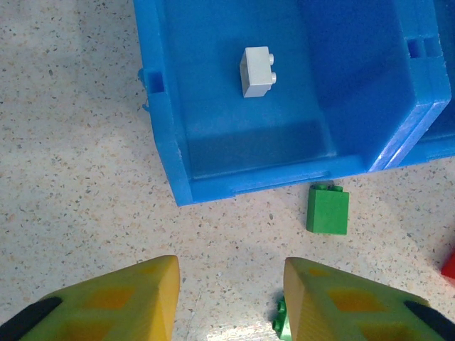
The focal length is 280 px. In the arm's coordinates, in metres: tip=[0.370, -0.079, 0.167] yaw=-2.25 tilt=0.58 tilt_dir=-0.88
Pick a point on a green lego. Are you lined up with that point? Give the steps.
Green lego: at (328, 202)
Where the gripper would land: (210, 224)
Error right in the image ≈ 0.102 m
Error up in the image ≈ 0.020 m
Image right, in the arm's axes = (cos(yaw), sin(yaw)) = (cos(-2.25), sin(-2.25)) = (-0.628, -0.778)
Image up, in the arm's axes = (-sin(yaw), cos(yaw)) = (0.778, -0.628)
Move = error right · image right + error up · image up = 0.102 · (-0.628, -0.778) + 0.020 · (0.778, -0.628) = (-0.048, -0.092) m
New position = tip + move = (0.370, -0.079) + (-0.048, -0.092) = (0.322, -0.171) m
Length of the move = √((-0.048)² + (-0.092)²) = 0.104 m
Lined up (within 0.02 m)? 0.104 ≥ 0.02, so no
